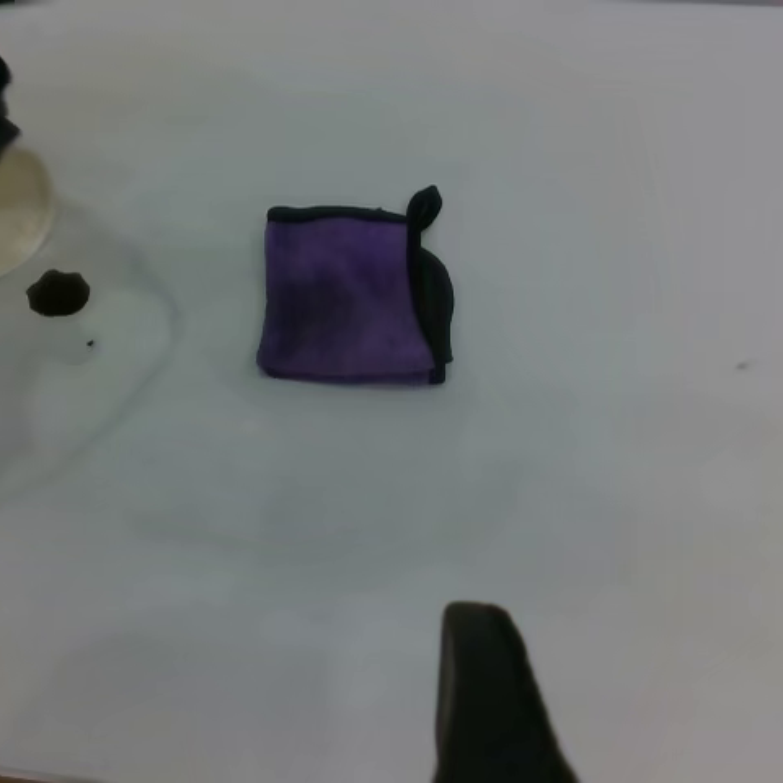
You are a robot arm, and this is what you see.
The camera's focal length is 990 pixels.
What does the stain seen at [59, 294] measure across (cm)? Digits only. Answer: 3.8
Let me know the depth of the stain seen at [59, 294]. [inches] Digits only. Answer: 24.0
